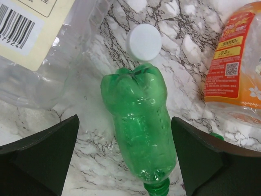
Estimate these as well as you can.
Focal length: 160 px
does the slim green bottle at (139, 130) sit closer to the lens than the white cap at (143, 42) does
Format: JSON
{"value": true}

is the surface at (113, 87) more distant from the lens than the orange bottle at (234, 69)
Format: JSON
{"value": false}

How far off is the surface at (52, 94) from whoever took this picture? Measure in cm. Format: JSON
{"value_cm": 9.7}

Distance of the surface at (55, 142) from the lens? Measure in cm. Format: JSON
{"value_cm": 10.6}

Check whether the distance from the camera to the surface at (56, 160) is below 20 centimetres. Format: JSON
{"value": true}

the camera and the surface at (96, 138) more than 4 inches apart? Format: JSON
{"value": true}

